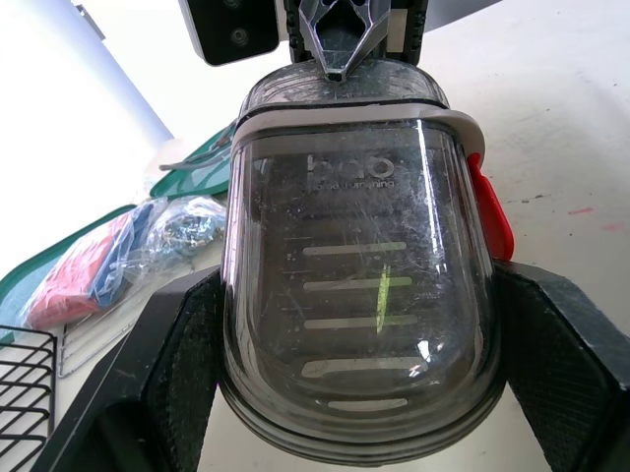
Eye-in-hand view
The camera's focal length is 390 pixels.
Operator: what is distance between the spot at <323, 158> and the red catch at <488, 206>
Reply in plain English.
Robot: Somewhere around 4.7 centimetres.
Operator: What is the depth value of the spot at <45, 258>? Reply in plain English.
Robot: It's about 62.9 centimetres away.
Operator: distance from the spot at <173, 271> to the spot at <602, 197>? Reply in plain English.
Robot: It comes to 37.4 centimetres.
Operator: The red catch at <488, 206> is how far from the camera? Reply in plain English.
Robot: It's about 10.4 centimetres away.
Operator: I'd like the distance from the camera to the spot at <323, 158>. Reply in plain English.
Robot: 9.4 centimetres.
Operator: How far back from the lens is the spot at <413, 230>? Reply in plain English.
Robot: Around 8.5 centimetres.
Operator: Is the spot at <115, 227> located more distant from the camera compared to the spot at <484, 197>?
Robot: yes
